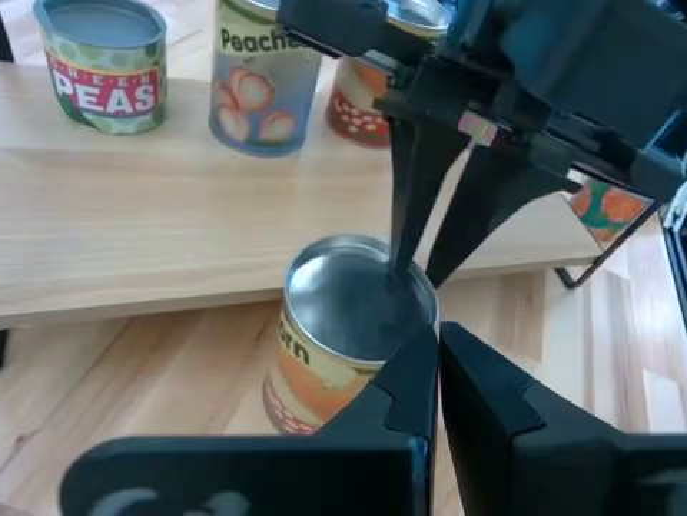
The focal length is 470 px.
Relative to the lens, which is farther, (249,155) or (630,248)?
(630,248)

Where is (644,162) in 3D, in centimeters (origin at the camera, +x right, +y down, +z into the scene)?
(12.5, -4.0, 17.9)

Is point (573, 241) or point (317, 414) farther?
point (573, 241)

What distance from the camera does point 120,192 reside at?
276 millimetres

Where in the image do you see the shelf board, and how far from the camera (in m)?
[146, 215], 0.270 m

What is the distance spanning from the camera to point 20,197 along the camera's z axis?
0.849 feet

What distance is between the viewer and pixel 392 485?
0.116 feet

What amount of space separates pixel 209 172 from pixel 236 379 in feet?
0.425

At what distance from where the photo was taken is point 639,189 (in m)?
0.187

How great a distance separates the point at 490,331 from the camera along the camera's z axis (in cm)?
33.0

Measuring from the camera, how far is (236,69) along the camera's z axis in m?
0.279

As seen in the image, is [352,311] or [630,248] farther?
[630,248]

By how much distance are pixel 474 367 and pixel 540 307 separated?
1.026 feet

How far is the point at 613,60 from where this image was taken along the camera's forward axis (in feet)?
0.383

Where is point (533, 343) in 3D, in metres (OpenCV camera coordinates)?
(0.142, 0.064, 0.333)

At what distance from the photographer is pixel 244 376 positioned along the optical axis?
267mm

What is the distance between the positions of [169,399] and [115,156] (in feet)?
0.483

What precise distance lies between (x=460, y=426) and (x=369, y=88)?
286 mm
